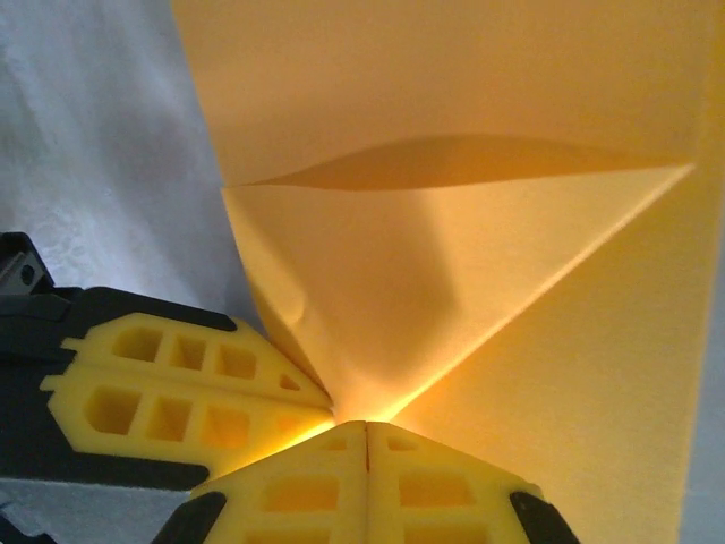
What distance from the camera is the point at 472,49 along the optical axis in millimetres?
63

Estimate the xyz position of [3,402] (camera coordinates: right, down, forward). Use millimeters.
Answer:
(-70, 25, 86)

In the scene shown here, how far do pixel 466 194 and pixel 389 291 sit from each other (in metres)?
0.028

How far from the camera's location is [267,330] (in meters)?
0.125

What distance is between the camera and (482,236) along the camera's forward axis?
72 mm

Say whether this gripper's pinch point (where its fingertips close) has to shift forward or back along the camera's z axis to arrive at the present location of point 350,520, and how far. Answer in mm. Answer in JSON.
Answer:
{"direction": "back", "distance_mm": 36}

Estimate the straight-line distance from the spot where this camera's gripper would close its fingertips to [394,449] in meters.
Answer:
0.016

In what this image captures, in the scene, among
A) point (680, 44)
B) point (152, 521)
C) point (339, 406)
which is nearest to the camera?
point (680, 44)

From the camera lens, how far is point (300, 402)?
0.367 feet

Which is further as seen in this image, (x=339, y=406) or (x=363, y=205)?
(x=339, y=406)

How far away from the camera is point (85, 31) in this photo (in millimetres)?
146

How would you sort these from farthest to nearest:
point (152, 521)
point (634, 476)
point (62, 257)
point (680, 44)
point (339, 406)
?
point (62, 257) > point (339, 406) > point (152, 521) > point (634, 476) > point (680, 44)

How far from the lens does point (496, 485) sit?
6.5 centimetres

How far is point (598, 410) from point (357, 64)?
2.72 inches

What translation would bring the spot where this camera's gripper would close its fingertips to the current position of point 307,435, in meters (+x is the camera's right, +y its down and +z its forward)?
(-0.014, 0.004, 0.016)

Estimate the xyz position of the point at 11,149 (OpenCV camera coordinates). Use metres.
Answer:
(-0.221, -0.081, 0.278)

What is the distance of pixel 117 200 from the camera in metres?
0.179

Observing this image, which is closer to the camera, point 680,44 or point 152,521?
point 680,44

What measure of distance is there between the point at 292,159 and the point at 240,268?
4.4 centimetres

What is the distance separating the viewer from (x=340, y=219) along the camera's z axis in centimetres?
9.3

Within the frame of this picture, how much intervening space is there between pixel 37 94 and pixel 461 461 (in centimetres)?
24.2

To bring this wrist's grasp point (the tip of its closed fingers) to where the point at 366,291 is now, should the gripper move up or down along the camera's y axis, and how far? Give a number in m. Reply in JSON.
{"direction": "up", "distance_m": 0.032}

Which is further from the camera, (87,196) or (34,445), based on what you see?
(87,196)

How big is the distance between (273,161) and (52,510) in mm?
82

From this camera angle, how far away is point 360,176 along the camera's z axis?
0.085 m

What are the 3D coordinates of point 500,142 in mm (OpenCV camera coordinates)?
(20, -20, 64)

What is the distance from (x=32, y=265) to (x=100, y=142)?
62 mm
